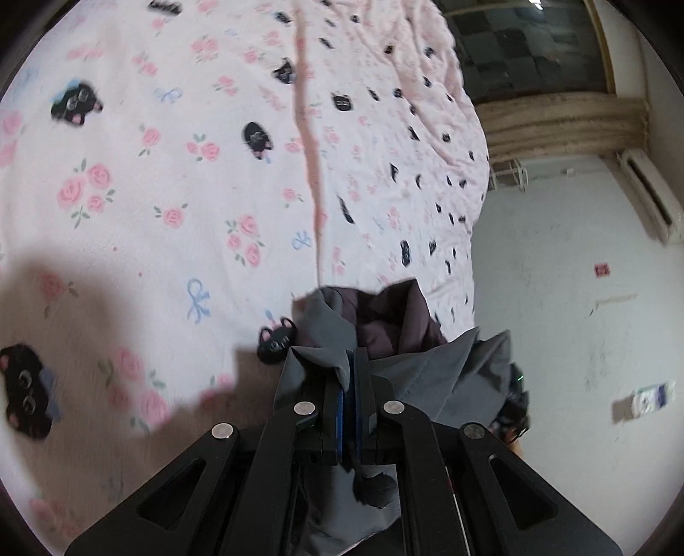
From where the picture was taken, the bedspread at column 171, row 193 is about 10.0 cm away.
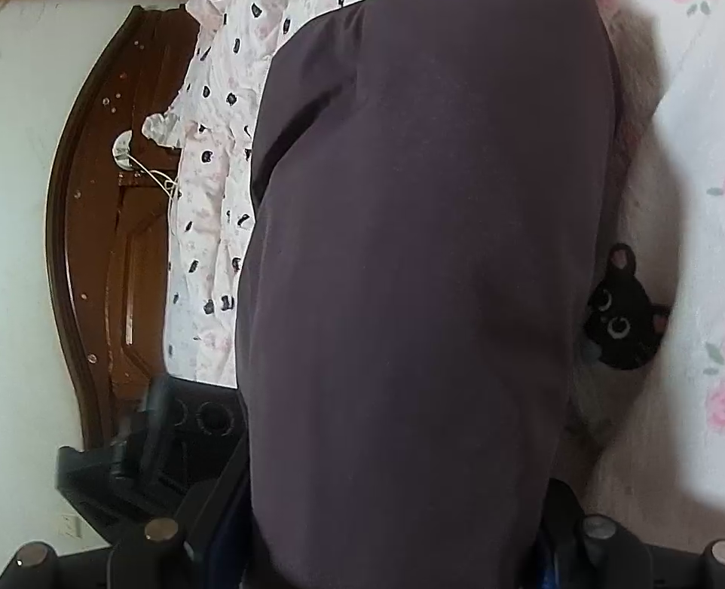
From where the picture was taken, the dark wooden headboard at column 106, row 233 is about 132.9 cm away.
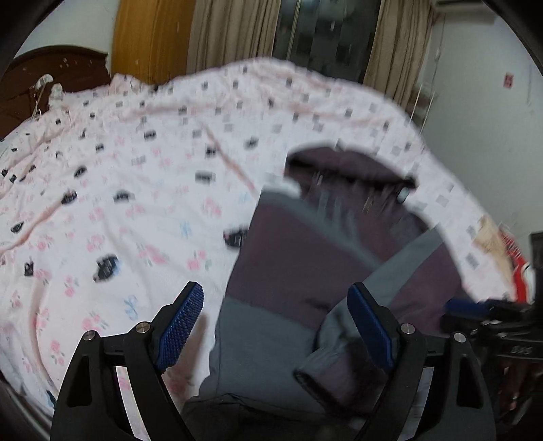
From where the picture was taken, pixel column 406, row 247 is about 19.7 cm away.
